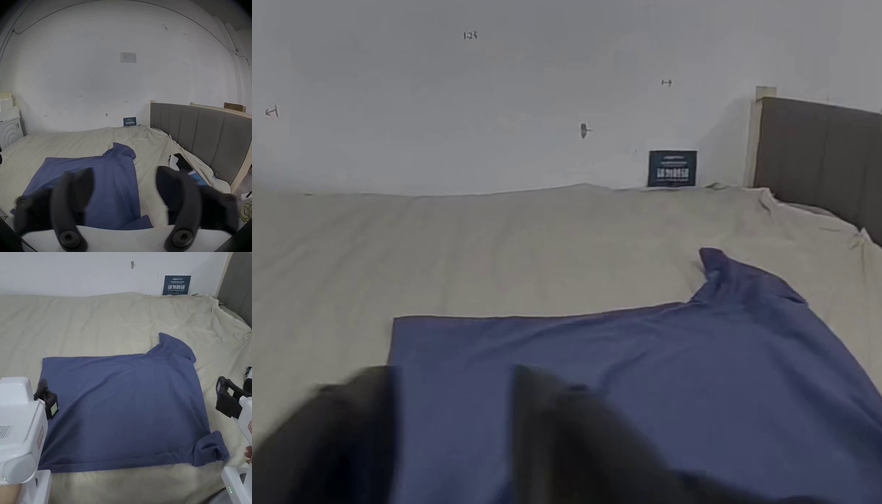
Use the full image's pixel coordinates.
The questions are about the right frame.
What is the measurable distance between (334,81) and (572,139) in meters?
0.750

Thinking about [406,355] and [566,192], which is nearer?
[406,355]

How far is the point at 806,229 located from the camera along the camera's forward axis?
35.85 inches

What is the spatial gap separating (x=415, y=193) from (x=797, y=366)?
1.081 meters

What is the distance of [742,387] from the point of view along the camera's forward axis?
470 mm

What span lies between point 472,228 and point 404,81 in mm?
539

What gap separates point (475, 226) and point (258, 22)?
0.952 m

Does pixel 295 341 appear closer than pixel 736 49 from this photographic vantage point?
Yes

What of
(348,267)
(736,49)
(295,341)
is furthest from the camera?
(736,49)

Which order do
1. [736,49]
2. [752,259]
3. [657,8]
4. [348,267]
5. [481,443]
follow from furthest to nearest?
[736,49] > [657,8] > [752,259] > [348,267] > [481,443]

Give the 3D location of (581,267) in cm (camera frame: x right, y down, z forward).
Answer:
(2.6, 2.6, 73.3)

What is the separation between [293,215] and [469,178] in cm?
53.3

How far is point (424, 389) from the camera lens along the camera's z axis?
1.370 ft

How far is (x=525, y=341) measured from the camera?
52.4cm

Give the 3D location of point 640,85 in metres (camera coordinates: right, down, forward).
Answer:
(0.246, -0.497, 1.199)

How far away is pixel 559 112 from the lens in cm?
117.9

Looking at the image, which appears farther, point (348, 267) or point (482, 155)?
point (482, 155)

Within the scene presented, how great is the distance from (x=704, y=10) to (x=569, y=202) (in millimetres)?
783

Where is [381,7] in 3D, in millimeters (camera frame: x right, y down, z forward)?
(-505, -699, 940)

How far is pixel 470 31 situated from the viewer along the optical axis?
1.029 metres

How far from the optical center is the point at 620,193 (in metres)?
1.191

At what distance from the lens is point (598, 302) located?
63.0 cm

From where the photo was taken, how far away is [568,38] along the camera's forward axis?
1.097 meters
